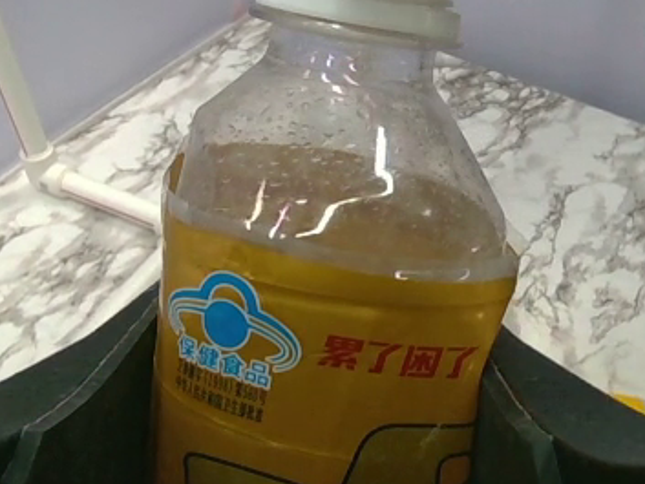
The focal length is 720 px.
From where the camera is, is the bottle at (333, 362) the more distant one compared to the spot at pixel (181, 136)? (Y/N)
N

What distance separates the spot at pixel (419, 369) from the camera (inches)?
3.8in

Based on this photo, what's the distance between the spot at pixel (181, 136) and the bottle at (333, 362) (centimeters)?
75.1cm

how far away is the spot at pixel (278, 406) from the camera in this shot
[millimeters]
96mm

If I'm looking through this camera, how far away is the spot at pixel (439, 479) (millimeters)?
103mm

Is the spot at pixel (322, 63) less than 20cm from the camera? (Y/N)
Y

